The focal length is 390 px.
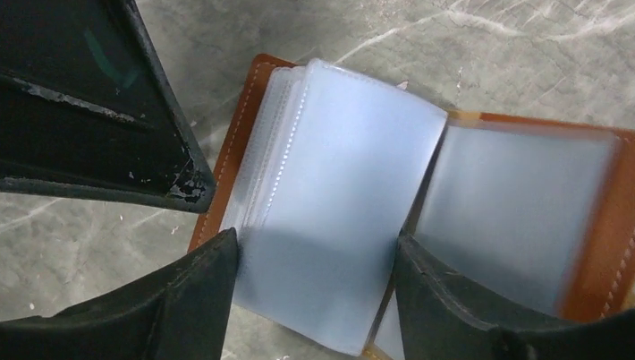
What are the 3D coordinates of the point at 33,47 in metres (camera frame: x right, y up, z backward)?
(-0.063, 0.029, -0.088)

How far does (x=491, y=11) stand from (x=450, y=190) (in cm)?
7.8

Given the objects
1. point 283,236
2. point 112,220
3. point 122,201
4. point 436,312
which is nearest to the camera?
point 436,312

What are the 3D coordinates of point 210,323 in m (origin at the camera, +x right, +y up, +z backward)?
(-0.031, -0.042, -0.113)

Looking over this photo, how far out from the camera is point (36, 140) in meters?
0.093

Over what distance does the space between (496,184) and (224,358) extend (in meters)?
0.135

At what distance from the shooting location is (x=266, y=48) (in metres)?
0.176

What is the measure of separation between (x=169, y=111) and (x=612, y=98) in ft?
0.517

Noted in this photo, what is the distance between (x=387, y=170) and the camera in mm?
136

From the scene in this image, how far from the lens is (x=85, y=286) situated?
190mm

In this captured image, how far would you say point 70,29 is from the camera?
0.094m

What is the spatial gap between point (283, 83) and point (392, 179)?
55 millimetres

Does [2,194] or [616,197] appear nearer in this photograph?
[616,197]

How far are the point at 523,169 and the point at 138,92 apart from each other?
0.113 m

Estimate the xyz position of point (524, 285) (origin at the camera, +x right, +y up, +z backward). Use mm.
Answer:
(58, -29, -105)

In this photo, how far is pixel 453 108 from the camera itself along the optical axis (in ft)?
0.508

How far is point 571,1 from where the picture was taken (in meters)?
0.148

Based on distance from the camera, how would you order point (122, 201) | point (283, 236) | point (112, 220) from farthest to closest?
1. point (112, 220)
2. point (283, 236)
3. point (122, 201)

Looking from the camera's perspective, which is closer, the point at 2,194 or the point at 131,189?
the point at 131,189

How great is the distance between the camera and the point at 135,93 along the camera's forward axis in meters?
0.108

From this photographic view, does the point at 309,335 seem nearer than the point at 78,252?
Yes

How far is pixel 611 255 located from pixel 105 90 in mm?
133

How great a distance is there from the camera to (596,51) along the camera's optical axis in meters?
0.145
